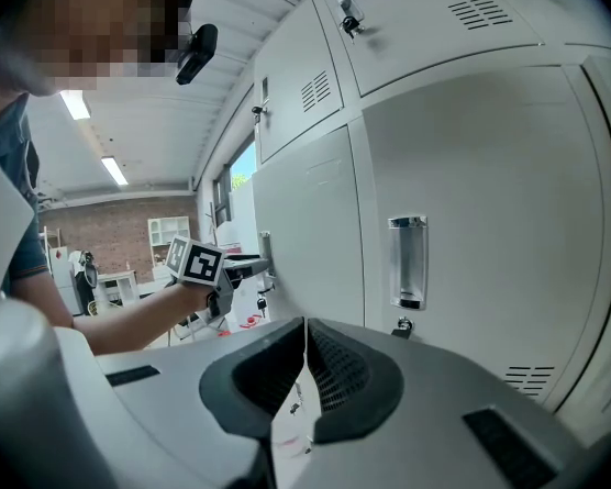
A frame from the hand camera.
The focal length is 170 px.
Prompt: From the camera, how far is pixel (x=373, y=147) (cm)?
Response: 18.9 centimeters

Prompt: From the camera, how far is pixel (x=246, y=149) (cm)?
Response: 224.8 centimeters

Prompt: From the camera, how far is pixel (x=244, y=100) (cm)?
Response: 139.2 centimeters

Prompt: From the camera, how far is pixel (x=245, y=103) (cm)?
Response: 138.8 centimeters

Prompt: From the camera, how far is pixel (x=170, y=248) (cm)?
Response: 25.0 centimeters

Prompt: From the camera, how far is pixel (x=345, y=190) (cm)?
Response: 23.5 centimeters

